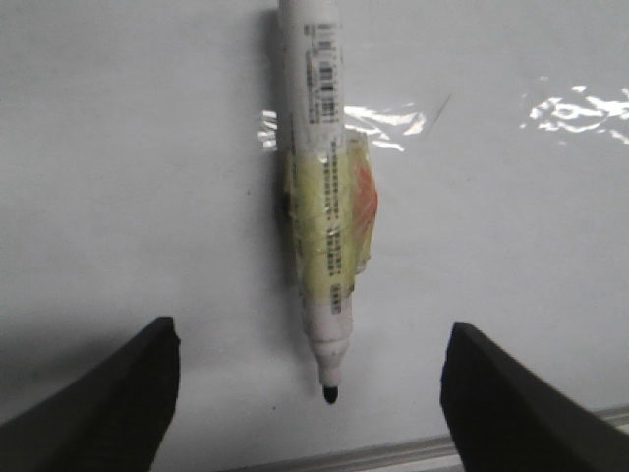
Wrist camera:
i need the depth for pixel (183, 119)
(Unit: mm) Close to 148 millimetres.
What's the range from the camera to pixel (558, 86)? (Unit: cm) Around 16.6 centimetres.
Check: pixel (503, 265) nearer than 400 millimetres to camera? yes
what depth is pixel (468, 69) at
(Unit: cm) About 15.8 centimetres.
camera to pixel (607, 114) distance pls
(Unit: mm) Around 172 millimetres.
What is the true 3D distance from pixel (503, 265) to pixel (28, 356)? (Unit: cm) Straight line: 16.8 centimetres.
